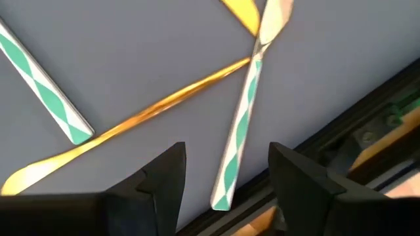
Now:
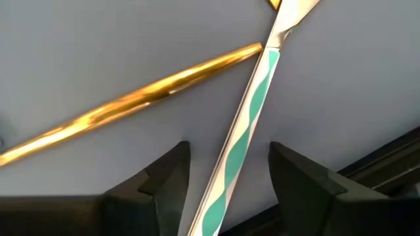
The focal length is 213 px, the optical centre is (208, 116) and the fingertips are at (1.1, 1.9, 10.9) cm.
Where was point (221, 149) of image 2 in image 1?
[227, 134]
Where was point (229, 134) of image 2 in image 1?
[232, 122]
